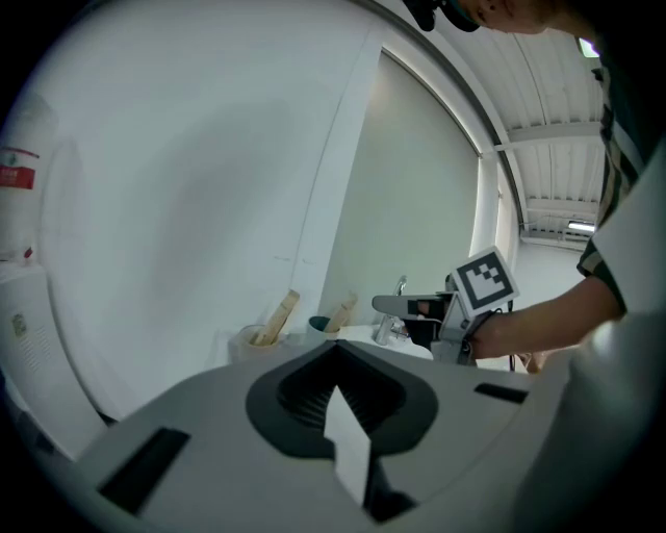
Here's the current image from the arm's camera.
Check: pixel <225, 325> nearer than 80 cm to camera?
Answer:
Yes
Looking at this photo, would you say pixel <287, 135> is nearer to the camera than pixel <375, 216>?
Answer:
Yes
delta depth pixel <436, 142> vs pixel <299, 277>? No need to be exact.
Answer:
Approximately 37 cm
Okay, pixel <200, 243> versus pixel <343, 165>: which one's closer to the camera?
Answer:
Pixel <200, 243>
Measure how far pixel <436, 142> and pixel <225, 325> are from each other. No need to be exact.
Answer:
Approximately 145 cm
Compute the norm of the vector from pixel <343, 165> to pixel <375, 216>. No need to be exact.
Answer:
Approximately 30 cm
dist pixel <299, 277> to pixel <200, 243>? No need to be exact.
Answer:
Approximately 26 cm
